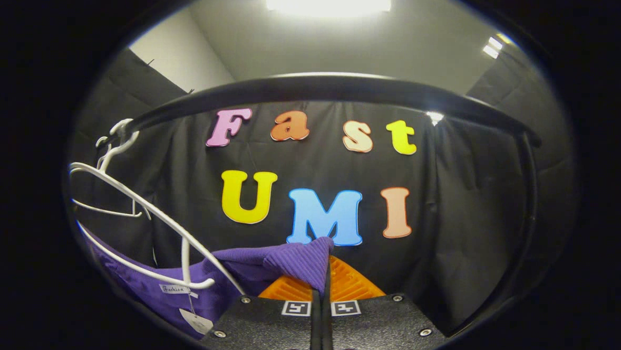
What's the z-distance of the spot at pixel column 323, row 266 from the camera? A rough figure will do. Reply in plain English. The camera is 11cm from the spot at pixel column 323, row 266.
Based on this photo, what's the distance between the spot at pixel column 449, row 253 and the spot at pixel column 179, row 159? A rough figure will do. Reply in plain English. It's about 170cm.
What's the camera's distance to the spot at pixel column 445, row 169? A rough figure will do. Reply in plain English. Somewhere near 73cm.
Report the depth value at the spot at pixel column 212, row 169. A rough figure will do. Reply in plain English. About 91cm.
